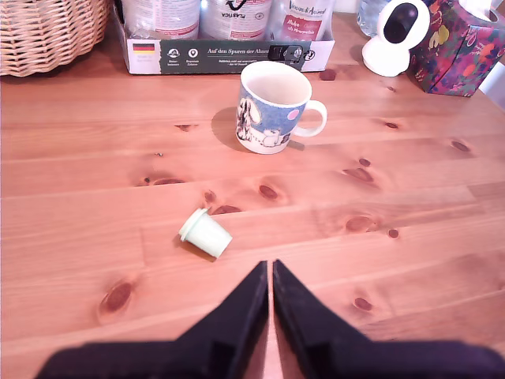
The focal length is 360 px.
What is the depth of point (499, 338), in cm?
35.0
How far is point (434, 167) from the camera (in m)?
0.49
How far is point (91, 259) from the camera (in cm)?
31.8
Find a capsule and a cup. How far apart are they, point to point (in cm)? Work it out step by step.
Capsule: pixel (205, 231), depth ≈ 33.0 cm
Cup: pixel (273, 106), depth ≈ 38.1 cm
Offset in the image plane ≈ 14.3 cm
Depth offset = 38.1 - 33.0 = 5.1 cm
Straight-line distance = √(offset in the image plane² + depth offset²) = √(14.3² + 5.1²) = 15.2 cm
